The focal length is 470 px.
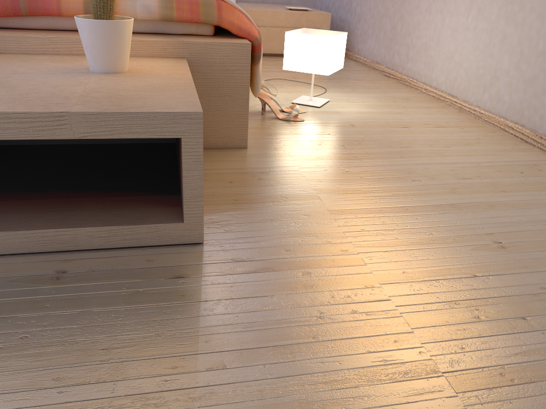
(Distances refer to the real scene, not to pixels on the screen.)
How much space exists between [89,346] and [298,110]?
5.18 feet

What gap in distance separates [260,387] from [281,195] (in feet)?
2.29

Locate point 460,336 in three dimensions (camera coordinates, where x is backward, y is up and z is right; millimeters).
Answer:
(-841, -235, 334)

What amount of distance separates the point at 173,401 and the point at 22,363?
25cm

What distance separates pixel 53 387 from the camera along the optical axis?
0.69 m

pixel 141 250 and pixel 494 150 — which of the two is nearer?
pixel 141 250

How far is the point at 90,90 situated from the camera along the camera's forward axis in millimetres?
1048

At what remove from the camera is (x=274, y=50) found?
3.60 metres

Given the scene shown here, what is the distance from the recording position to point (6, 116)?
0.87 metres

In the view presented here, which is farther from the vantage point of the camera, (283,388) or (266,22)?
(266,22)

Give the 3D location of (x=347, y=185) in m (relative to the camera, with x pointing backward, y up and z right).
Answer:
(-1.43, 0.06, 0.23)

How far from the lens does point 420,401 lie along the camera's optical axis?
2.31ft

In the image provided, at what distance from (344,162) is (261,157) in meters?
0.28

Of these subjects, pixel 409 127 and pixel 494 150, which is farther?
pixel 409 127

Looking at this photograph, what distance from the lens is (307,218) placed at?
1220mm

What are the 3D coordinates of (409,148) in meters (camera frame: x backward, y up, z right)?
(-1.79, 0.21, 0.51)

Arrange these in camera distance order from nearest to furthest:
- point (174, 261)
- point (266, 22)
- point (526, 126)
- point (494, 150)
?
1. point (174, 261)
2. point (494, 150)
3. point (526, 126)
4. point (266, 22)

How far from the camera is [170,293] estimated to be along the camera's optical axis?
904 mm

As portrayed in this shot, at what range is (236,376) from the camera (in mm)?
726

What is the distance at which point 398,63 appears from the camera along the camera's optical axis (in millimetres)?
3019

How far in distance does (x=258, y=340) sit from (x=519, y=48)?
1825 mm

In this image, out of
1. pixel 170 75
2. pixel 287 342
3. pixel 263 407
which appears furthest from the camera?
pixel 170 75

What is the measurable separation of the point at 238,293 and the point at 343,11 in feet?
11.5
